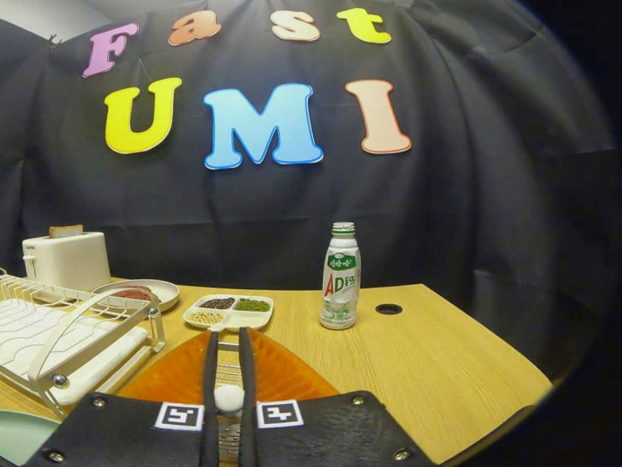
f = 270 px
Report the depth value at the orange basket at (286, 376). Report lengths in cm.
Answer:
9.5 centimetres.
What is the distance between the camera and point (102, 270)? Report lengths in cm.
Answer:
52.0 centimetres.
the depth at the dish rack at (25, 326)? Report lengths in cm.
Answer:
22.4 centimetres.
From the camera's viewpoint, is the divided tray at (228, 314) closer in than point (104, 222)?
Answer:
Yes.
